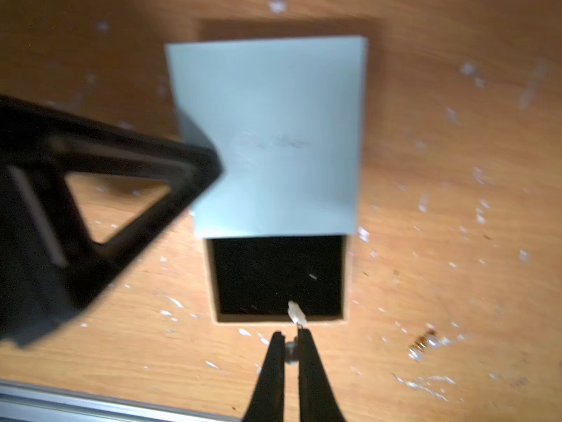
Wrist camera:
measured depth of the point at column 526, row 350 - 20 cm
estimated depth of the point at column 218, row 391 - 22 cm
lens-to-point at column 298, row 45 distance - 11 cm
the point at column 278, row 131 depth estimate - 12 cm
